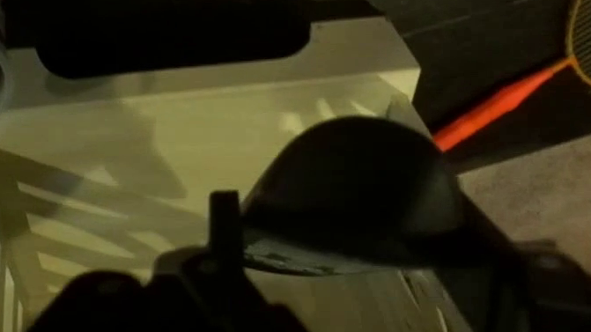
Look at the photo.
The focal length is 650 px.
Input: Now determine: the remote at column 358, row 184 or point column 388, row 302, which is farther from the camera?
(1) the remote at column 358, row 184 (2) point column 388, row 302
Output: (2) point column 388, row 302
Input: Checking: how far is the bottom shelf at column 217, row 127 from my camera right now?
(1) 575 millimeters (2) 1194 millimeters
Output: (1) 575 millimeters
Input: From the camera's viewpoint, is point column 133, row 268 closer in than point column 263, row 65?
(1) Yes (2) No
Output: (2) No
Input: Is distance camera to point column 357, row 106 smaller than 300 millimeters?
(1) No (2) Yes
Output: (1) No
Input: Which object, point column 343, row 72 or point column 144, row 257, has more distance to the camera?
(1) point column 144, row 257 (2) point column 343, row 72
Output: (1) point column 144, row 257
